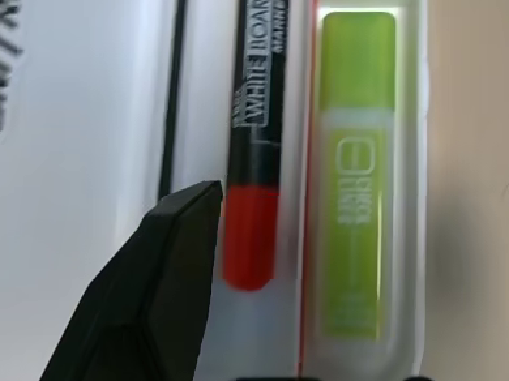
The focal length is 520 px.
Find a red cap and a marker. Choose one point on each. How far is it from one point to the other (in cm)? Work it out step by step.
Red cap: pixel (249, 219), depth: about 16.0 cm
Marker: pixel (253, 178), depth: about 16.2 cm
Offset in the image plane: about 1.3 cm
Depth offset = 16.2 - 16.0 = 0.2 cm
Distance = sqrt(offset in the image plane^2 + depth offset^2) = sqrt(1.3^2 + 0.2^2) = 1.3 cm
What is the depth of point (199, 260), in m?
0.108
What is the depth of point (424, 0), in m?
0.183
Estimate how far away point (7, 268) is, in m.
0.131
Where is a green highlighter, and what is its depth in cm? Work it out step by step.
Pixel: (358, 84)
Edges: (353, 339), (357, 12)
Size in the image = sqrt((357 - 353)^2 + (339 - 12)^2) = 327 px
Actual size: about 10.8 cm
Distance from the camera = focal length * actual size / size in the image = 520 * 10.8 / 327 = 17.2 cm
